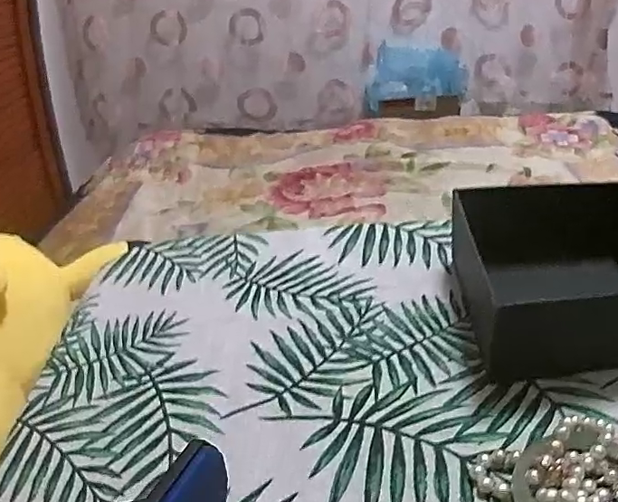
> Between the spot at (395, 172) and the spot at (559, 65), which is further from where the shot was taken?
The spot at (559, 65)
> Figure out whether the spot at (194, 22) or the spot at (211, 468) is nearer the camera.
The spot at (211, 468)
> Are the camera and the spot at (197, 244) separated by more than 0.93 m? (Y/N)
N
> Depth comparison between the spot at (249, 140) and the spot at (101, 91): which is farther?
The spot at (101, 91)
